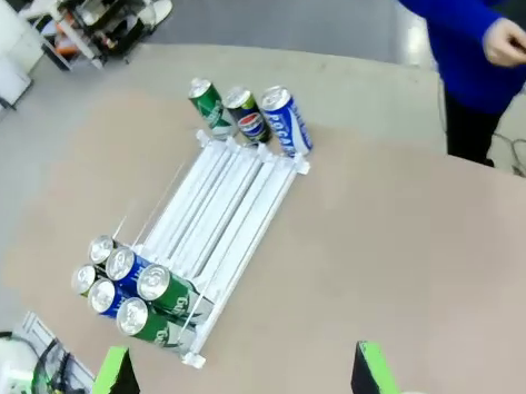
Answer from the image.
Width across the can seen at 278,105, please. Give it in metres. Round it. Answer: Looks like 0.05 metres.
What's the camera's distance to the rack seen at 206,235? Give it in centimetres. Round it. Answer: I'd say 70 centimetres.
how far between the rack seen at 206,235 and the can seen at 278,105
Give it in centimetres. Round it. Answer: I get 25 centimetres.
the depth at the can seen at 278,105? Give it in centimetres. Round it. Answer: Somewhere near 60 centimetres.
